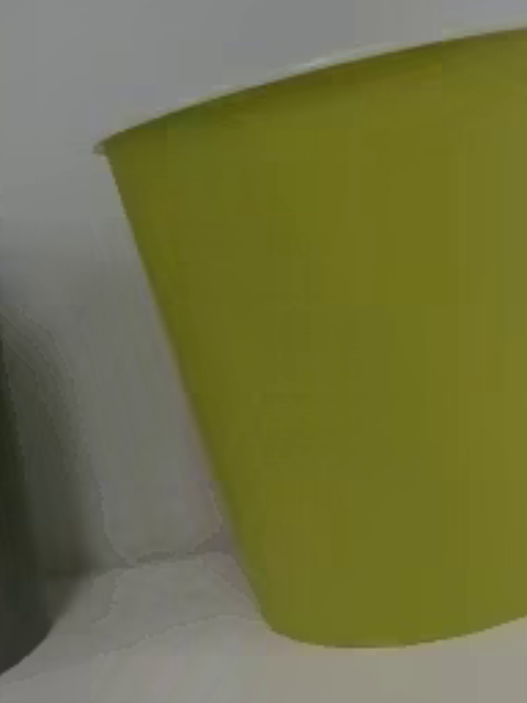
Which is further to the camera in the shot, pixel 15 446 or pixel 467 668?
pixel 15 446

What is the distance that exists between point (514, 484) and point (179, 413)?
0.242 meters

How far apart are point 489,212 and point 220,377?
4.97 inches

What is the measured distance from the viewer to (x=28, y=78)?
0.604m

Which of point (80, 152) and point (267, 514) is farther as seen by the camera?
point (80, 152)

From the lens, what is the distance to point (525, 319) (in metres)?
0.442

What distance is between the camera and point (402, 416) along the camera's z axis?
0.432 m

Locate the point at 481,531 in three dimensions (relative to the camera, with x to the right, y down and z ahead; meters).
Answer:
(0.090, 0.075, 0.444)

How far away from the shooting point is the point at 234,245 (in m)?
0.428

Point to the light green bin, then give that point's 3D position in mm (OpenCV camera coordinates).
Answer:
[371, 347], at (42, -1, 426)

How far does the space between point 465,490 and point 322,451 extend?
0.060m

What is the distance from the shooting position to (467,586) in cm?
44.7

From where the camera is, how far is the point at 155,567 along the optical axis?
63.3 cm

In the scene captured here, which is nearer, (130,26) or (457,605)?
(457,605)

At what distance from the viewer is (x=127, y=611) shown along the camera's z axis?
564 millimetres

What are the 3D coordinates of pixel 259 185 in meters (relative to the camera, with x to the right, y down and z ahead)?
(-0.002, -0.061, 0.416)

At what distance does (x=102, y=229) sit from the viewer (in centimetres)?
61.7

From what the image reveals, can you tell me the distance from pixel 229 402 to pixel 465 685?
15.0 centimetres
